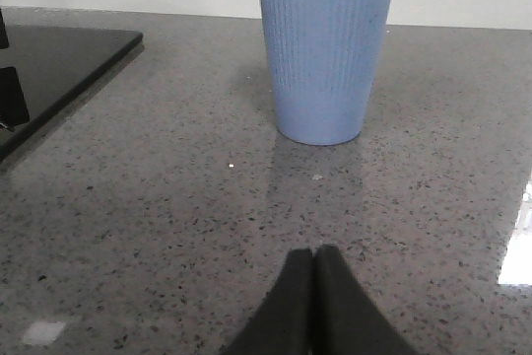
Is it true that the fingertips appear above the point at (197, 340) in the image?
Yes.
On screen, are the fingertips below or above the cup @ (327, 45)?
Below.
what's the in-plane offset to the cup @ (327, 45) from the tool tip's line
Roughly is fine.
0 cm to the right and 3 cm up.
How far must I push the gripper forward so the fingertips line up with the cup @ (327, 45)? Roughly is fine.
16 cm.
